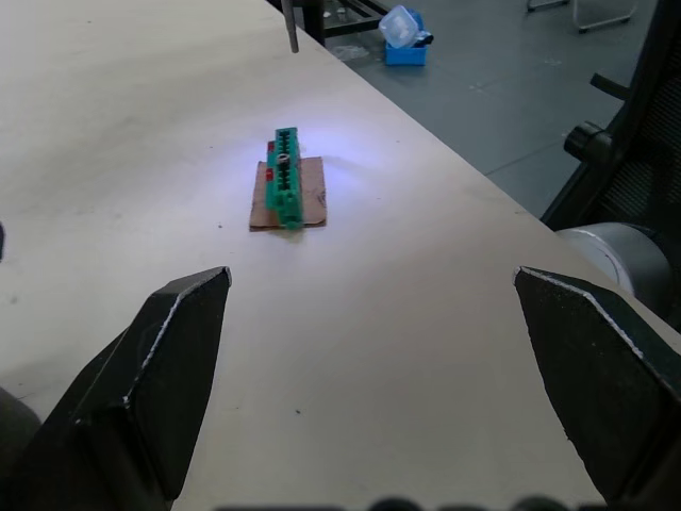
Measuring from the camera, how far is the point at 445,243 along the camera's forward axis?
0.142 metres

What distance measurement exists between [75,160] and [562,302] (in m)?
0.200

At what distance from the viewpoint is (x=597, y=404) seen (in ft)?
0.228

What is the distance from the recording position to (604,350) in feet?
0.226

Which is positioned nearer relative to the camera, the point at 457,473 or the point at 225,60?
the point at 457,473

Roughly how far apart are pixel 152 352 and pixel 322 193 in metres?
0.108

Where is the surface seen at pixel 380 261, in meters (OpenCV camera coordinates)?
(0.013, 0.002, 0.138)

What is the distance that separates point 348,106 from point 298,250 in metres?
0.099

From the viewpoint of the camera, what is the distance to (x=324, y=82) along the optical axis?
0.228m

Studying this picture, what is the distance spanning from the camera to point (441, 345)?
115 millimetres

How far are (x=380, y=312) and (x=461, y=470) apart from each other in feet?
0.152

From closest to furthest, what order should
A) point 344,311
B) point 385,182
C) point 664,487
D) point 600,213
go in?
point 664,487 → point 344,311 → point 385,182 → point 600,213

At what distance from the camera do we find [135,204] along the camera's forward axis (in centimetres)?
16.3

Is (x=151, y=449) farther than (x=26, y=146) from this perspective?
No

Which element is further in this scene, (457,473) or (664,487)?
(457,473)

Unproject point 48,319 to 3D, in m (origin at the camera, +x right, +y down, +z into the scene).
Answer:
(-0.089, 0.020, 0.125)

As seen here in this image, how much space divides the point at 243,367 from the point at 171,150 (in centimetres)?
11.9

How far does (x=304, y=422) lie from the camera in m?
0.102

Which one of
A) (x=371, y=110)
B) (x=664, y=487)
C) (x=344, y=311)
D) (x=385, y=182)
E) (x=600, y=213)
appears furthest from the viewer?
(x=600, y=213)

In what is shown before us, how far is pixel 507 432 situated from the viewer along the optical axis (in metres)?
0.098

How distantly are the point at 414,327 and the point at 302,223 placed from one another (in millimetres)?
56

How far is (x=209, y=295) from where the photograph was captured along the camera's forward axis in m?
0.092

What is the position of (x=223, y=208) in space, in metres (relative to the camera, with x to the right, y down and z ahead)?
(-0.045, -0.017, 0.160)
